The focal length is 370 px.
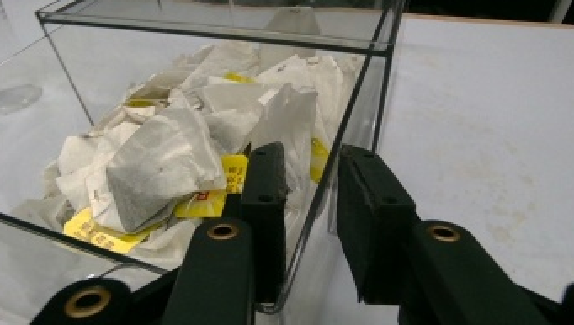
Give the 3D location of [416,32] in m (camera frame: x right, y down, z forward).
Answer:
(0.133, -0.133, 0.377)

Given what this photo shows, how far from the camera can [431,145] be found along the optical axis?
25.1 centimetres

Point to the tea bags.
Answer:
(167,159)

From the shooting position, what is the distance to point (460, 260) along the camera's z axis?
0.203 feet

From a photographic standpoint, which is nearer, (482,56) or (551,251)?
(551,251)

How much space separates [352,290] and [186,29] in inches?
5.47

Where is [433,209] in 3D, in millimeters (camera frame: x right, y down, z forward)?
(84, 27, 212)

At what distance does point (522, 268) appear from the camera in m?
0.183

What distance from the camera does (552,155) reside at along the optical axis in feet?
0.785

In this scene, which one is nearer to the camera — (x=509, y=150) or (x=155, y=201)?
(x=155, y=201)

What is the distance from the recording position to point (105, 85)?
0.637 feet

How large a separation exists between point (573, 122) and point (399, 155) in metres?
0.133

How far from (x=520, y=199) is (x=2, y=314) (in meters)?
0.281

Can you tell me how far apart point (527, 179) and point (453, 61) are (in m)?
0.146

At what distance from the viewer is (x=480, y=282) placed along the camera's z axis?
2.25 inches

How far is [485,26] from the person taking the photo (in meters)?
0.381

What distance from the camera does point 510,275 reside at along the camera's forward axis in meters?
0.181

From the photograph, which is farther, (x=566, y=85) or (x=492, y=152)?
(x=566, y=85)
